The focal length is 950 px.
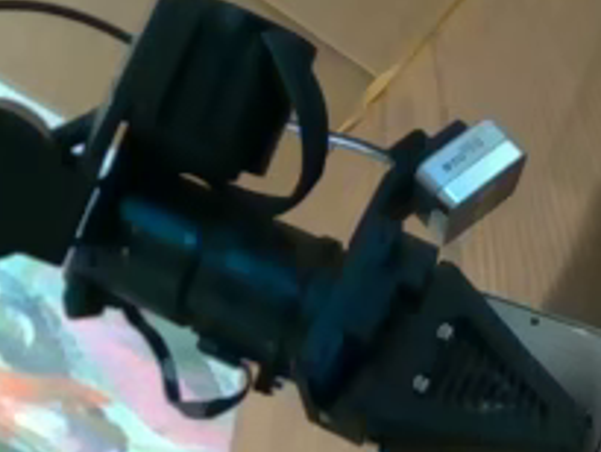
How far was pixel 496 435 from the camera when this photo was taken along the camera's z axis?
1.101 feet

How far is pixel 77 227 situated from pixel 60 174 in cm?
2.1

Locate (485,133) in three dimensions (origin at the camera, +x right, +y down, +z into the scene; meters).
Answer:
(0.073, -0.036, 0.374)

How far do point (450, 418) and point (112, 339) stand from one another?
2.454 ft

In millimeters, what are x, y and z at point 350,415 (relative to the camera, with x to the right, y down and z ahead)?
(18, 67, 336)

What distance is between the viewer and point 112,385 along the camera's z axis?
1.08 meters

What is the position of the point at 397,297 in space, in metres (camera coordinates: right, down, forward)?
(0.035, 0.026, 0.341)

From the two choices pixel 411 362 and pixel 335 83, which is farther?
pixel 335 83

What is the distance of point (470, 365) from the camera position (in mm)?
342

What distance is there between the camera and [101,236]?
14.51 inches

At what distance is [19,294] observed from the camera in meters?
1.01

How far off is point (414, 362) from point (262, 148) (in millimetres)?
102

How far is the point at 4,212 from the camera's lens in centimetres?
35.5

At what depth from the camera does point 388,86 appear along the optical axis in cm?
82.5

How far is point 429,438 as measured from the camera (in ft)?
1.11

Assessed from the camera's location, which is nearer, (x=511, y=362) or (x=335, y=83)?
(x=511, y=362)

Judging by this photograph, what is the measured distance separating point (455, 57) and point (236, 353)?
1.366 feet

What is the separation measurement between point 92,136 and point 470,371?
0.17 m

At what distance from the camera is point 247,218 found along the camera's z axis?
1.207ft

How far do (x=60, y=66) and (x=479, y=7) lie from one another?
1.247ft
